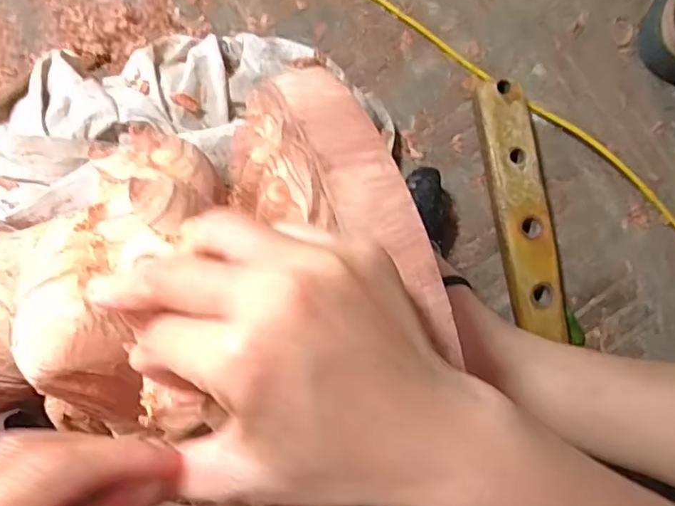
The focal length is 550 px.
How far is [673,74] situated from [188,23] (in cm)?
43.3

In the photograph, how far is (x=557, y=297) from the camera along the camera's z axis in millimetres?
455

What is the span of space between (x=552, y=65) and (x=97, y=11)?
403 millimetres

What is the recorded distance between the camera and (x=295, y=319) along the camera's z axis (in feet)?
0.501

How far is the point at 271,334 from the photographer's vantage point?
14.9cm

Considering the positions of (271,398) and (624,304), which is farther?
(624,304)

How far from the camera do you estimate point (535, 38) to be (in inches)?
20.94

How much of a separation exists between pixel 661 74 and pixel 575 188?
0.133m

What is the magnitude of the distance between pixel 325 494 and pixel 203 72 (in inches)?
12.93

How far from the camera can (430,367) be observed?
17.5 centimetres

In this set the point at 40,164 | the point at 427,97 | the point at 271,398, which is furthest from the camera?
the point at 427,97

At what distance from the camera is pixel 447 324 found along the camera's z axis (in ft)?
0.708

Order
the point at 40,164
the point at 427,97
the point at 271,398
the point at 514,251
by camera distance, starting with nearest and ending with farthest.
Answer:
the point at 271,398, the point at 40,164, the point at 514,251, the point at 427,97

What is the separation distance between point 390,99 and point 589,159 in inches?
7.31

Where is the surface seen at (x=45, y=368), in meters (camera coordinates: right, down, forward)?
(-0.110, 0.044, 0.203)

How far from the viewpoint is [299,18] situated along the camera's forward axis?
20.23 inches

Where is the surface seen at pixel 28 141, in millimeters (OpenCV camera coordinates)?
(-190, -67, 348)

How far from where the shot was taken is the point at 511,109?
1.568ft

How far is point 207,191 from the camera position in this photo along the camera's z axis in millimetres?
265

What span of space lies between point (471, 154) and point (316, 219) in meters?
0.307

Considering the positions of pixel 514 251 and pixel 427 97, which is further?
pixel 427 97

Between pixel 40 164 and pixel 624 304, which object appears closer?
pixel 40 164

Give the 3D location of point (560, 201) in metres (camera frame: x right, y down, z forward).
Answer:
(0.200, -0.044, 0.498)
